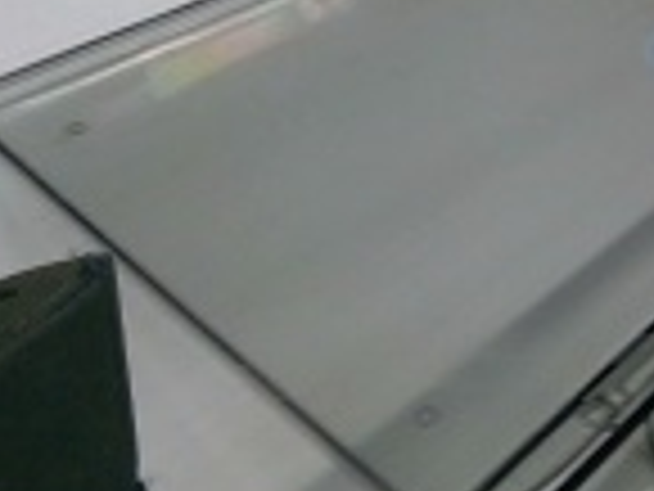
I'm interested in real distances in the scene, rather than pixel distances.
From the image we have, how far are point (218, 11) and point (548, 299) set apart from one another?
9.7 centimetres

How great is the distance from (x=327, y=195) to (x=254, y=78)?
0.03m

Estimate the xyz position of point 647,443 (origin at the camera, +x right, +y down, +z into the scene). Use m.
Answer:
(0.063, 0.040, 0.187)

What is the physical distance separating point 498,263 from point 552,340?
0.79 inches

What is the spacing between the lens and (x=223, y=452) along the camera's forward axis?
17.3 centimetres

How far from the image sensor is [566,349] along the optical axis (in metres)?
0.20

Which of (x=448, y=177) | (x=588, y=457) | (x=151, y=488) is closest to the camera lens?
(x=588, y=457)

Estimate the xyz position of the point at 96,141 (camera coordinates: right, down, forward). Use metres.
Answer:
(-0.043, -0.020, 0.201)

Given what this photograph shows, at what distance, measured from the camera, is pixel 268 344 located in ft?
0.61

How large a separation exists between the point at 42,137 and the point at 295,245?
0.169 ft

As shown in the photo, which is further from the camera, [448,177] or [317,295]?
[448,177]

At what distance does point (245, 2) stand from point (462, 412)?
4.19 inches

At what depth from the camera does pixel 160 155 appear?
0.663 feet

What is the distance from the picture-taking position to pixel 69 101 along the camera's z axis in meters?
0.20

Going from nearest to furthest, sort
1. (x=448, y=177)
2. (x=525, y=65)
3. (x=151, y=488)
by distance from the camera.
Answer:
(x=151, y=488) → (x=448, y=177) → (x=525, y=65)

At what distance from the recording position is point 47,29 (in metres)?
0.21

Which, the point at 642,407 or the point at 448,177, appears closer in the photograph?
the point at 642,407

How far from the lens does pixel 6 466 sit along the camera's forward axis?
0.07m

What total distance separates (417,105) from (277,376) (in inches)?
2.93

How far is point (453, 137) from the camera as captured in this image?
219 millimetres

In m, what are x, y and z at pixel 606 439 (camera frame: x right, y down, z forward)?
(0.040, 0.028, 0.135)

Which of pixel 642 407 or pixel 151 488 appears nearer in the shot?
pixel 642 407

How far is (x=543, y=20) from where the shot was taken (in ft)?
0.81
